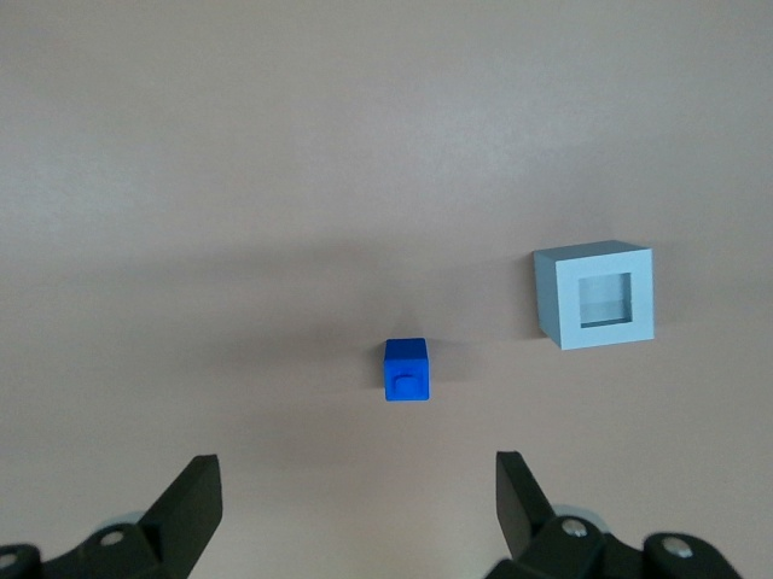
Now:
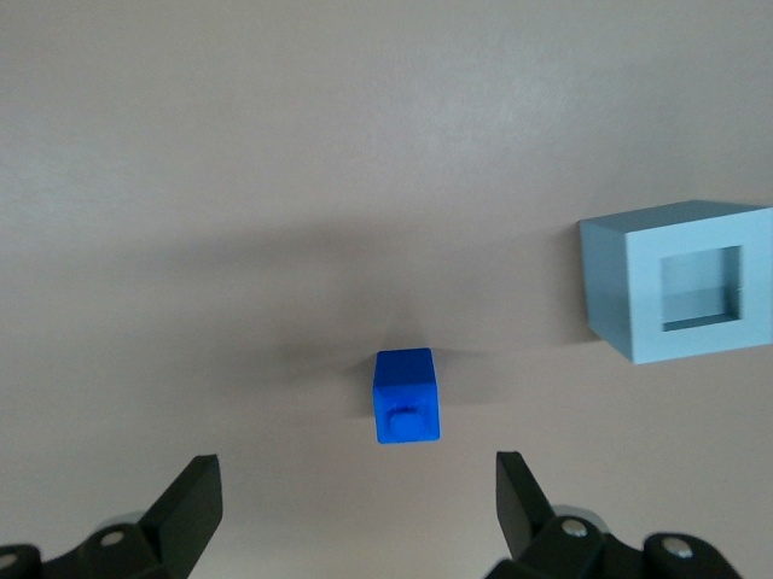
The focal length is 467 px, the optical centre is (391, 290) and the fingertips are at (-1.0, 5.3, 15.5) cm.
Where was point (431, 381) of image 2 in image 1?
[425, 357]
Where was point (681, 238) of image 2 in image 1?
[592, 266]
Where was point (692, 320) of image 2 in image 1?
[602, 321]
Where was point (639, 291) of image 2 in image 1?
[564, 300]
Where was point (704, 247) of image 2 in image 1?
[607, 273]
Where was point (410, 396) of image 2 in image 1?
[410, 367]
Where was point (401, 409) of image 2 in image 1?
[403, 375]
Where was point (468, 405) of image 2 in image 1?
[451, 382]
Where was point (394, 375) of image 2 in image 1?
[398, 352]
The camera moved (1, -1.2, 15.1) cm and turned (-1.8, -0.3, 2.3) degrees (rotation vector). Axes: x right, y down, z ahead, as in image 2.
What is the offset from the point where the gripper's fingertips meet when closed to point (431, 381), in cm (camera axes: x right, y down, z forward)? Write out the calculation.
Same point in image 1: (425, 357)
Lens distortion: small
With the camera's turn undone = (425, 357) rotated by (1.8, 0.3, -2.3) degrees = (430, 341)
Parallax in y = 341 - 381 = -40 px
Pixels from centre = 341 - 290 = 51 px
Depth = (focal length * move down - pixels from centre * move ahead) / parallax = (467 * (-1.2) - 51 * 15.1) / (-40) = (-560.4 - 770.1) / (-40) = -1330.5 / (-40) = 33.3 cm
Right of the camera = (x - centre x) * depth / focal length = (431 - 391) * 33.3 / 467 = 2.9 cm
Down from the camera = (y - centre y) * depth / focal length = (381 - 290) * 33.3 / 467 = 6.5 cm
From the fingertips = (right, down, depth) - fingertips = (2.9, 6.5, 33.3) - (-1.0, 5.3, 15.5) = (3.9, 1.2, 17.8) cm
Would the fingertips close on that exact spot? no
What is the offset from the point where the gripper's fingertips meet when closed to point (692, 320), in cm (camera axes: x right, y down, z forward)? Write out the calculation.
Same point in image 1: (602, 321)
Lens distortion: small
With the camera's turn undone = (602, 321) rotated by (1.8, 0.3, -2.3) degrees = (605, 298)
Parallax in x = 605 - 692 = -87 px
Pixels from centre = 605 - 391 = 214 px
Depth = (focal length * move right - pixels from centre * move ahead) / parallax = (467 * 1 - 214 * 15.1) / (-87) = (467 - 3231.4) / (-87) = -2764.4 / (-87) = 31.8 cm
Right of the camera: about 20.8 cm
Down from the camera: about 2.1 cm
From the fingertips = (right, down, depth) - fingertips = (20.8, 2.1, 31.8) - (-1.0, 5.3, 15.5) = (21.8, -3.2, 16.3) cm
Would the fingertips close on that exact spot? no
